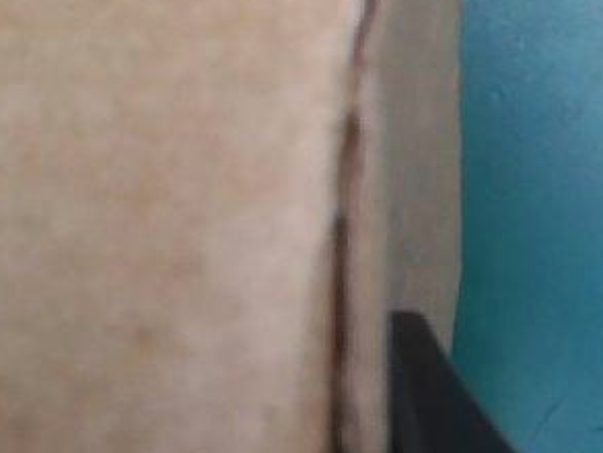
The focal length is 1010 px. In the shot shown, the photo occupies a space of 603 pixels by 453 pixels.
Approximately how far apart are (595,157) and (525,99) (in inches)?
0.98

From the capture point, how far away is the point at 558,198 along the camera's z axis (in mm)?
281

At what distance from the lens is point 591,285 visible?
0.28 m

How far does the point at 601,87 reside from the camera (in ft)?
0.91

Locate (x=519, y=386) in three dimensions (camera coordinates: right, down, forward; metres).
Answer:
(0.061, 0.044, 0.288)

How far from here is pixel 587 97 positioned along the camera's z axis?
0.909ft

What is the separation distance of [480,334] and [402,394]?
0.20 m

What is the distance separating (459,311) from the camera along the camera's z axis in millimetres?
291

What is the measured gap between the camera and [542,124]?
28.1 cm

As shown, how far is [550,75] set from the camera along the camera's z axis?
27.9 cm

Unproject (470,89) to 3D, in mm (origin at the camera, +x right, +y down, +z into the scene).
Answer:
(48, -39, 285)

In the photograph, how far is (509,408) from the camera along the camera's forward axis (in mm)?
289

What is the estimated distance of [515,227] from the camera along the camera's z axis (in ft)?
0.93

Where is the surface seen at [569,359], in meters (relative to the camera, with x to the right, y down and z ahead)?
(0.074, 0.036, 0.284)
